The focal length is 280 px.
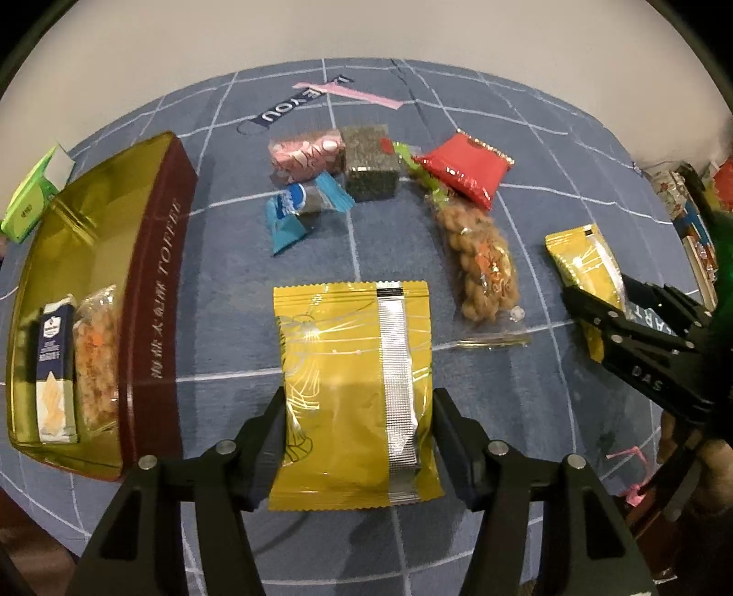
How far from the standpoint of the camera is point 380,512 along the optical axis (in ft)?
0.408

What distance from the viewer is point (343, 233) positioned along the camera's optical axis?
0.591 ft

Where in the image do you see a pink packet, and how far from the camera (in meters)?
(307, 156), 0.177 meters

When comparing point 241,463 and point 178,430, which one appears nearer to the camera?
point 241,463

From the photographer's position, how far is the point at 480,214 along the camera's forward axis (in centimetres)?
16.6

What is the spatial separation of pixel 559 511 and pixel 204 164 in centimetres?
31.4

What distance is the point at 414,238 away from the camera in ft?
0.597

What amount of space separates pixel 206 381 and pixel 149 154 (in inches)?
8.16

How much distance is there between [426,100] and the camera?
25.1 cm

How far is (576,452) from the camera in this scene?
137mm

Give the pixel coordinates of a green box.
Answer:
(32, 197)

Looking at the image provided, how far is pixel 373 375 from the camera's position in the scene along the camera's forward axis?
0.317ft

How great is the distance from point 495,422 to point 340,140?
0.699 ft

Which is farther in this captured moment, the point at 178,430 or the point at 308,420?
the point at 178,430

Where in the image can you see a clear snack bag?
(96, 358)

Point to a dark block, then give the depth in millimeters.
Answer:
(369, 165), 173 millimeters

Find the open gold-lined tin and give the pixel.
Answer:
[156,294]

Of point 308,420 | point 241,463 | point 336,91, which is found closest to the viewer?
point 241,463

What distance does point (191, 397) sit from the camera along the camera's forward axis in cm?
14.0

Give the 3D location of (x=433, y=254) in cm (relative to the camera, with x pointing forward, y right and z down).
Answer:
(17.9, 4.7, -4.0)

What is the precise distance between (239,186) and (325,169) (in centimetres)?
7.0

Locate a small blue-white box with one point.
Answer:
(55, 367)

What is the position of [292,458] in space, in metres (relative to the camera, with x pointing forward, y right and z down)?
(0.091, -0.025, 0.052)
